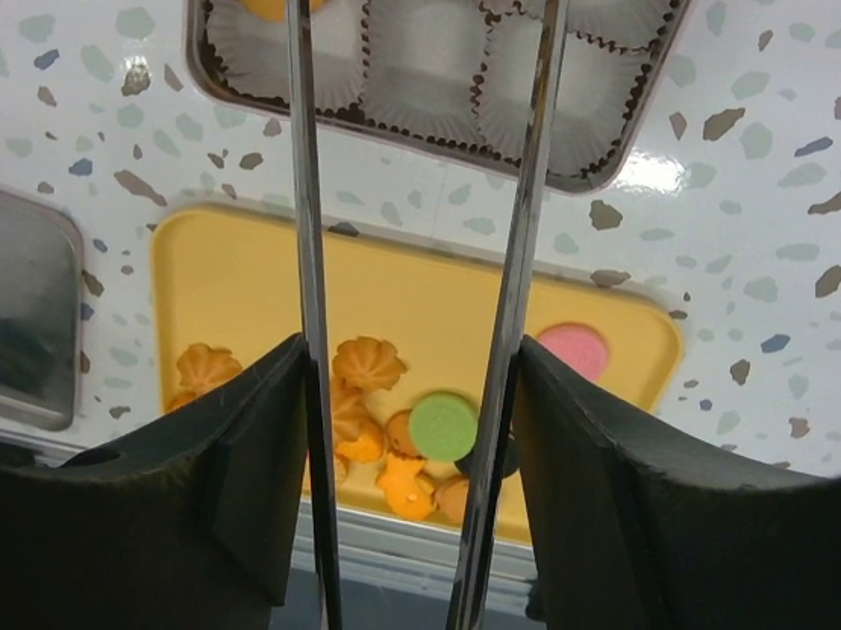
Horizontally speaking, would a leftward step take the gripper away from the yellow plastic tray seen at (225, 265)?
[A] Yes
[B] No
B
Would the fingers be to the left of the orange cookie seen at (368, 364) in this picture?
[A] Yes
[B] No
B
The orange cookie remains still. In the picture, must the yellow plastic tray seen at (225, 265) travel down or up to get to it?
[A] down
[B] up
A
